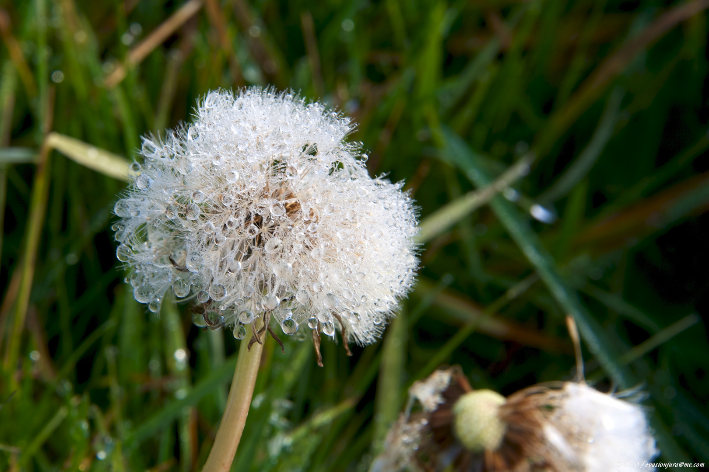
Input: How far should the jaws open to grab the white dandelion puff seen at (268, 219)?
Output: 37 mm
